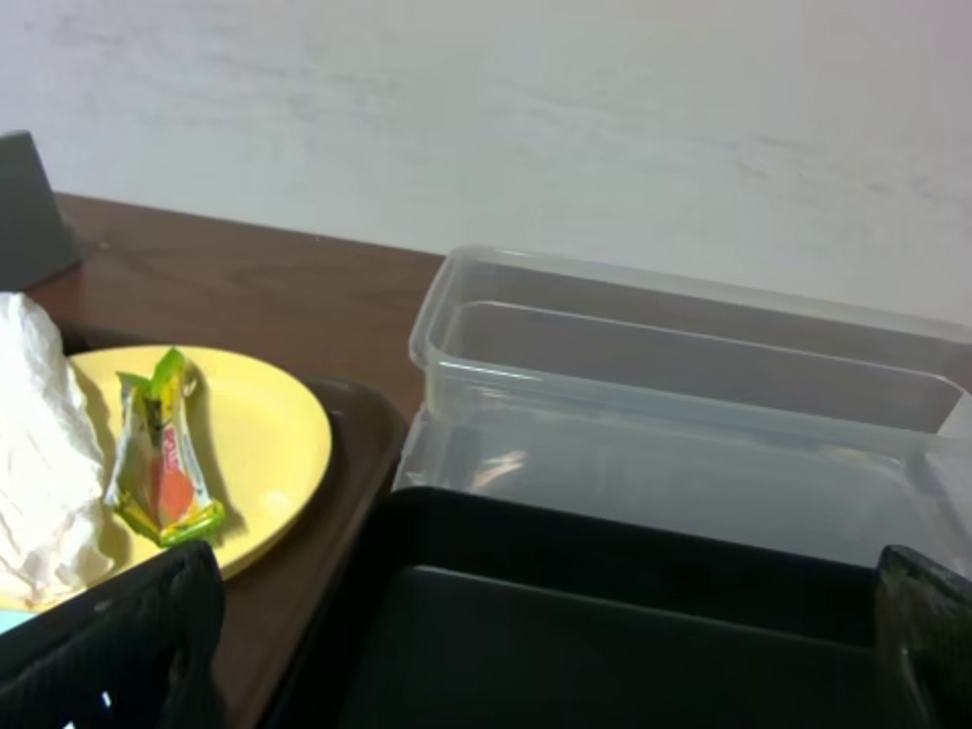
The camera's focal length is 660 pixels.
If a crop mistakenly cut the part of the plate at [256, 418] out of the photo, which half was kept, left or right?
[a] left
[b] right
b
If a printed copy of the photo were rotated by 180 degrees once, where would the plate at [256, 418] be, left or right?
[a] right
[b] left
a
